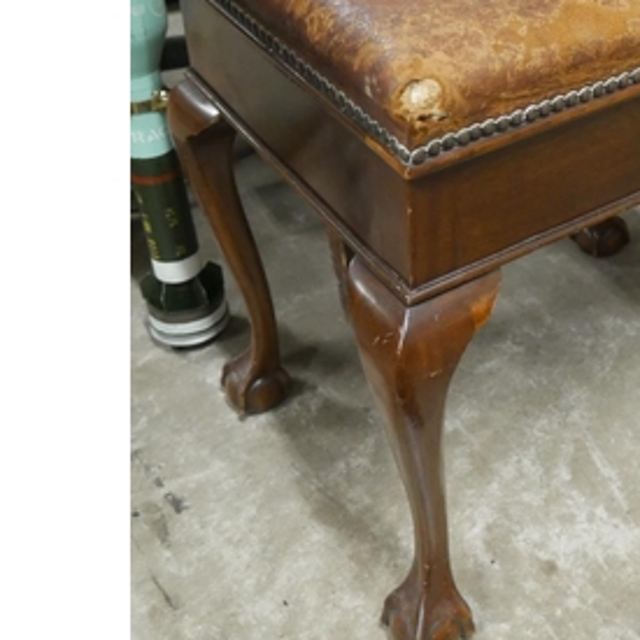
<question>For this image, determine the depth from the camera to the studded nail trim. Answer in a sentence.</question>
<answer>The estimated depth of the studded nail trim from the camera is 109.6 centimeters.</answer>
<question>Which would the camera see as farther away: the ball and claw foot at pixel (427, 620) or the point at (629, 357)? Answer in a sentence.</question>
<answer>Ranking the ball and claw foot at pixel (427, 620) and the point at (629, 357) by depth, the farther comes out as the point at (629, 357).</answer>
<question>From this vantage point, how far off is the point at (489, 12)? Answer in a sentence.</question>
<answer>The camera's distance to the point at (489, 12) comes out to 109.8 centimeters.</answer>
